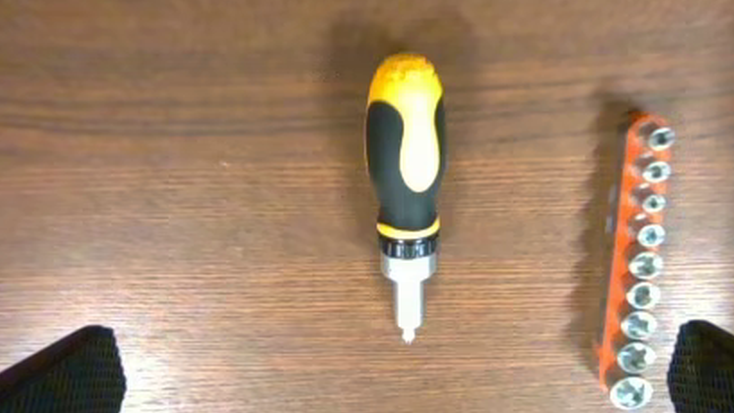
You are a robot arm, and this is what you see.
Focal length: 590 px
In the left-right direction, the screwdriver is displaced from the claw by 2 mm to the right.
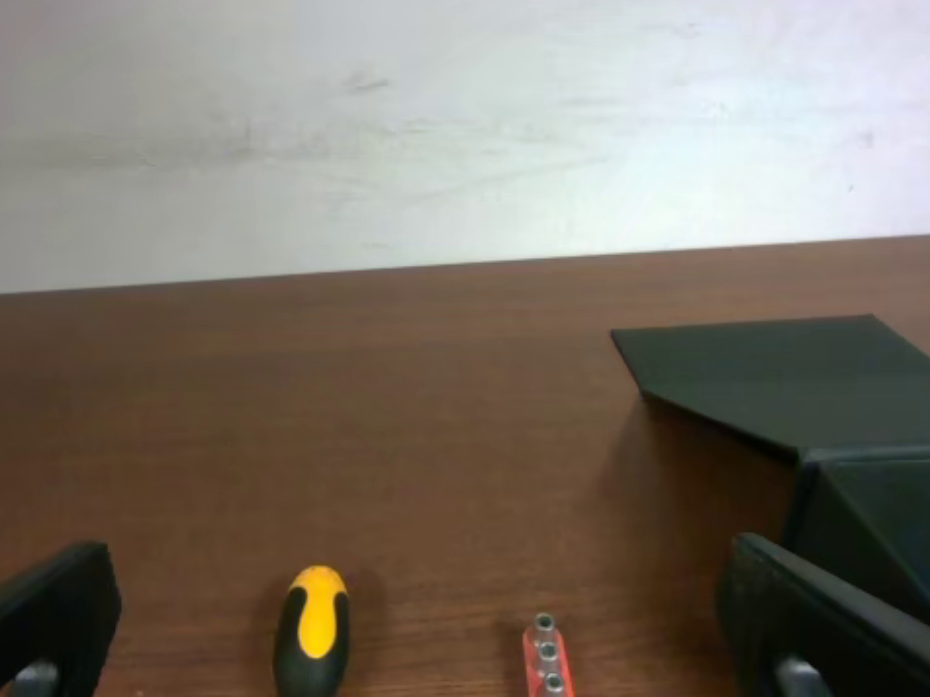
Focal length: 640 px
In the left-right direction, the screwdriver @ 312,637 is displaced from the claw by 41 mm to the left.
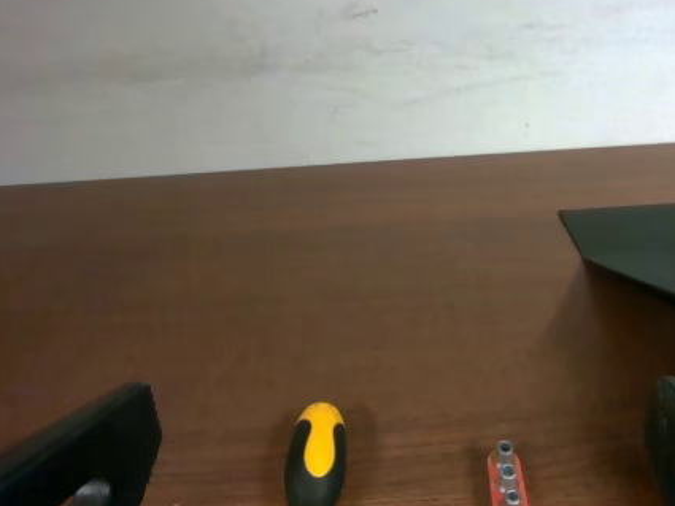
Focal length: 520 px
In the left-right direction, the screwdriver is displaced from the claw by 41 mm to the left.
